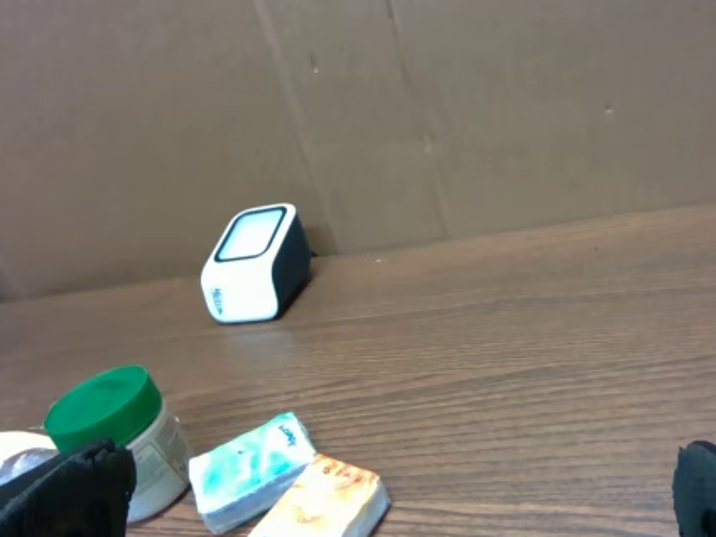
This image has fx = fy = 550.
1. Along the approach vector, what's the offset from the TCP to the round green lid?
198 millimetres
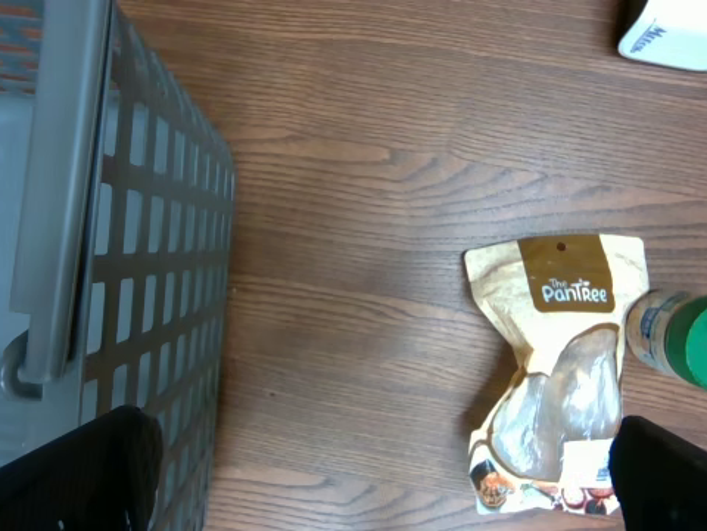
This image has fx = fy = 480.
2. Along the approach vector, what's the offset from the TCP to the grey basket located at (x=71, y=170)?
57 millimetres
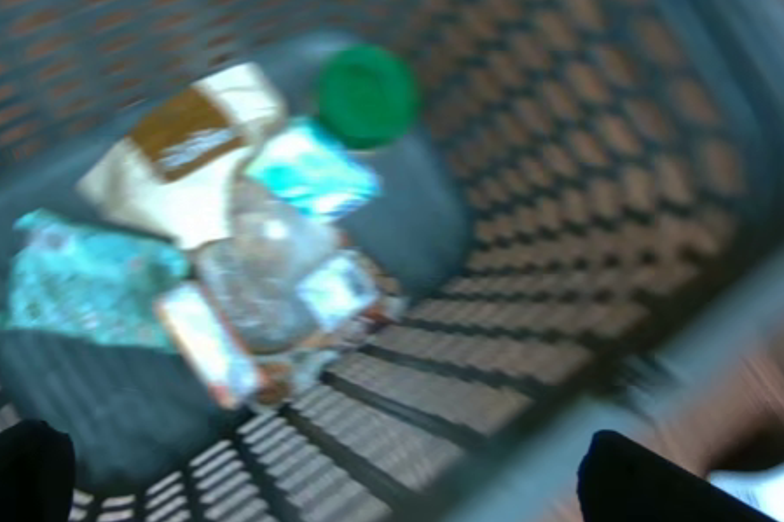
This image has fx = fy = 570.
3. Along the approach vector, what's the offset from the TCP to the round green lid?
317 millimetres
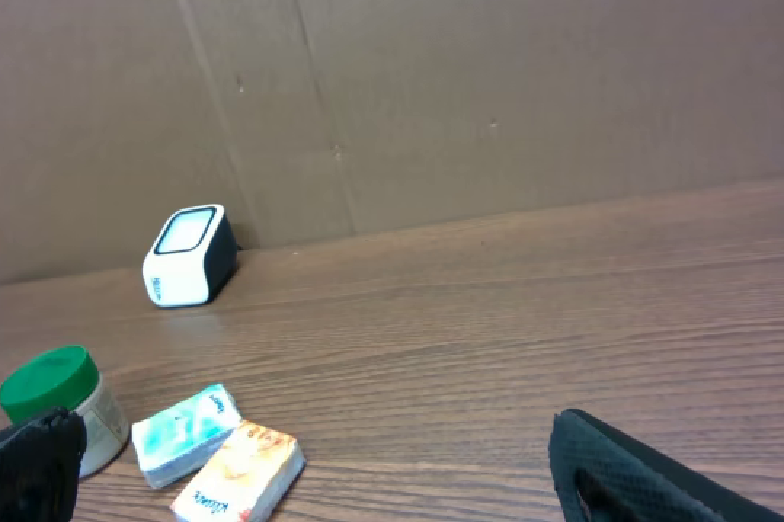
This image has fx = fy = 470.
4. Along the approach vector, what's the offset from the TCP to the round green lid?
200 millimetres
